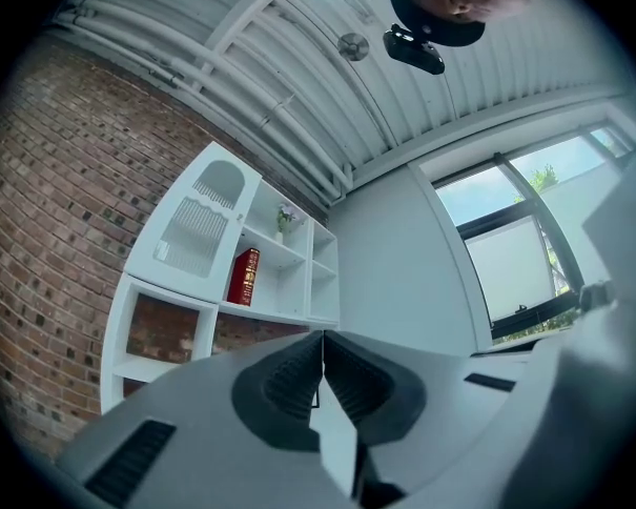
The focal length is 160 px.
1. How far does the camera sit from the point at (289, 123)? Answer in a sentence.
I'd say 98.0 cm.
2. What is the depth value of the point at (241, 253)? Tell me briefly.
Roughly 79.6 cm from the viewpoint.
3. Give me the depth of the point at (315, 174). Tell me briefly.
Looks like 135.5 cm.
